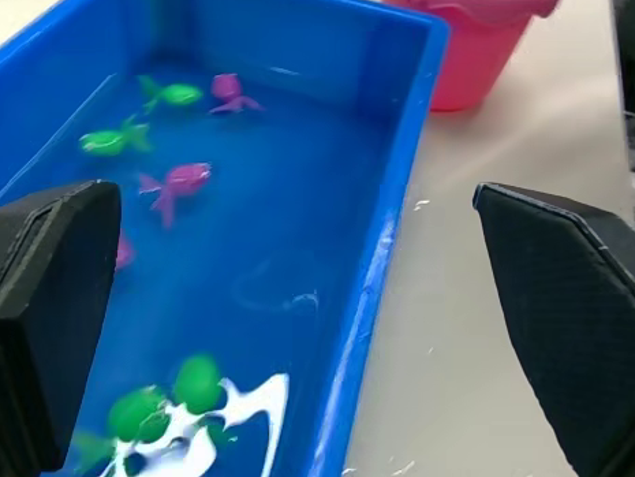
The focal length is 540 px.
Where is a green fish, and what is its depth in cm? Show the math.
Pixel: (104, 142)
Edge pixels: (79, 140), (147, 132)
Size in pixels = sqrt((147 - 79)^2 + (140 - 132)^2) = 68 px
Real size ≈ 3.8 cm
Depth = focal length * real size / size in pixels = 540 * 3.8 / 68 = 30.2 cm
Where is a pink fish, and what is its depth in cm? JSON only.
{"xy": [226, 88], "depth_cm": 32.9}
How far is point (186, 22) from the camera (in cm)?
33.0
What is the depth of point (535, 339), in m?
0.080
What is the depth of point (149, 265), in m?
0.245
